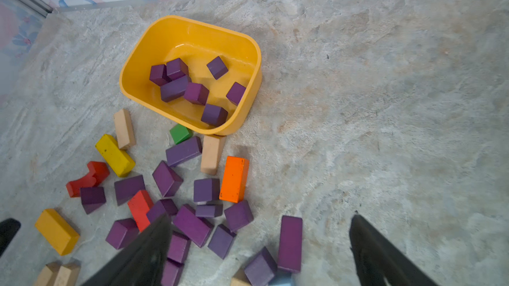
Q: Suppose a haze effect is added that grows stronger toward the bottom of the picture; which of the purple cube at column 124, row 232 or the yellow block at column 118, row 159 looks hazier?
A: the purple cube
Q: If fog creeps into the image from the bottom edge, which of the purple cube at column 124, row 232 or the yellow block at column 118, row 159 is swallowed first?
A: the purple cube
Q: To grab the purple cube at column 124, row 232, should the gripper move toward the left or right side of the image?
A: left
